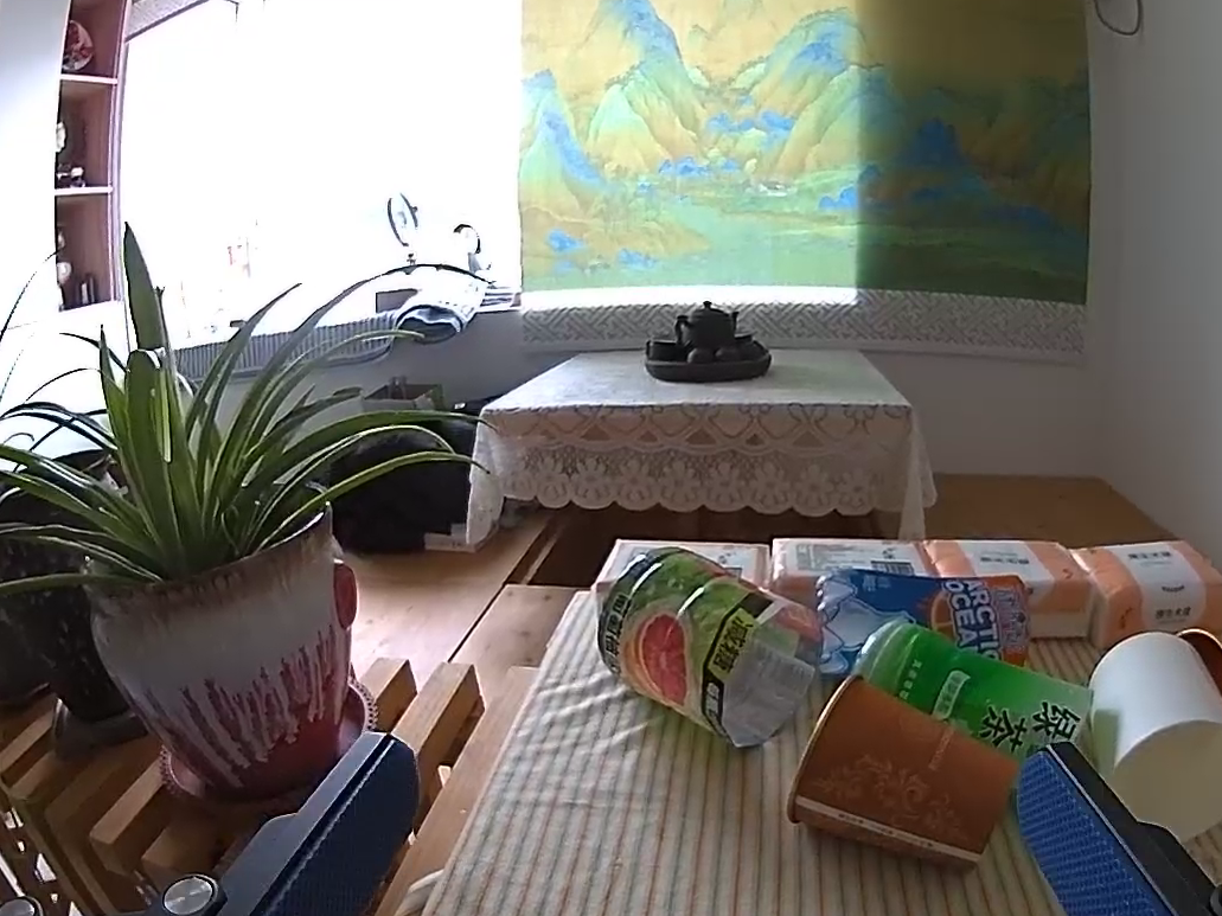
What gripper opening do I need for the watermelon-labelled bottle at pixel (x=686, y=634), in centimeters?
Around 7.6 cm across.
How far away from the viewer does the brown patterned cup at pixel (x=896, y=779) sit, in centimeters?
The camera is 27.9 cm from the brown patterned cup at pixel (x=896, y=779).
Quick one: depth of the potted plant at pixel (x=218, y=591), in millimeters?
The camera is 278 mm from the potted plant at pixel (x=218, y=591).
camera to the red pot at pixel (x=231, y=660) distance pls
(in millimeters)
About 285 mm.
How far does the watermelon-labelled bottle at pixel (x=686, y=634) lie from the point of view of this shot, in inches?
Roughly 14.3 in from the viewpoint.
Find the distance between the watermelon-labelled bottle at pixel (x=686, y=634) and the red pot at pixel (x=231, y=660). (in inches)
9.0 in or so.
